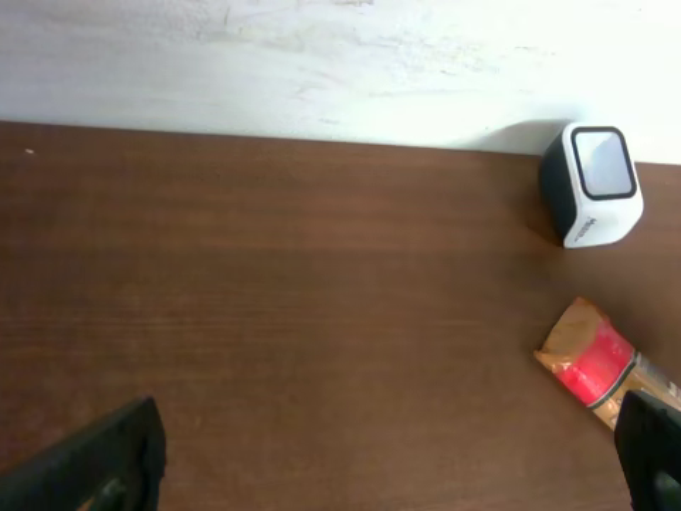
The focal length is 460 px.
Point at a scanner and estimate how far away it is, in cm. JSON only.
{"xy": [593, 182], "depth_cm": 50.1}
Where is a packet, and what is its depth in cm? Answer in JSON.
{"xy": [589, 362], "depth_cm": 42.9}
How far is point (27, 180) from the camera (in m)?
0.442
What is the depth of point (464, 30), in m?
0.442
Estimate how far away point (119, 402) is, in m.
0.363
